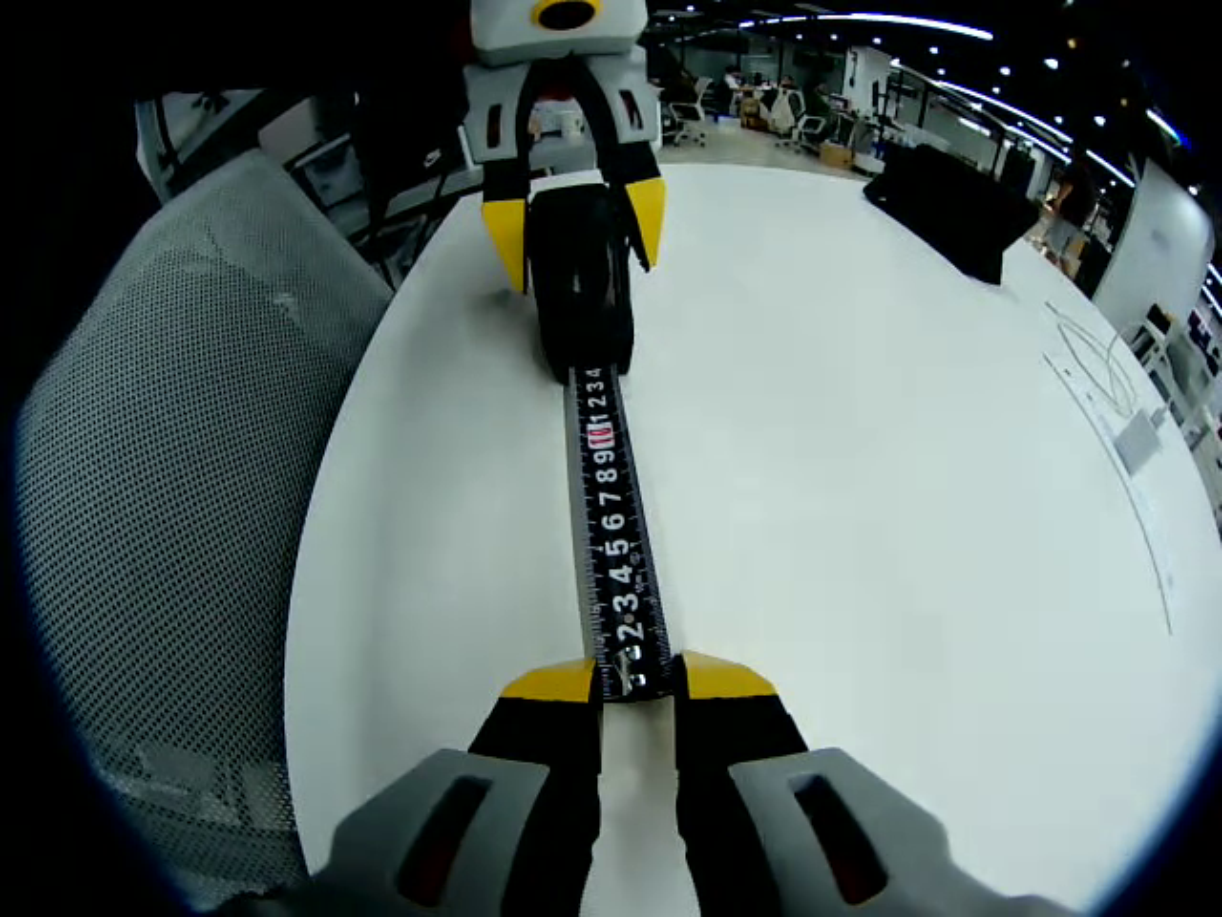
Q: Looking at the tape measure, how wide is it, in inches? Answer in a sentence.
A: In reality, the tape measure is 1.0 inches wide.
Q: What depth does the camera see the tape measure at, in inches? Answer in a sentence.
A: The z-distance from the camera to the tape measure is 5.1 inches.
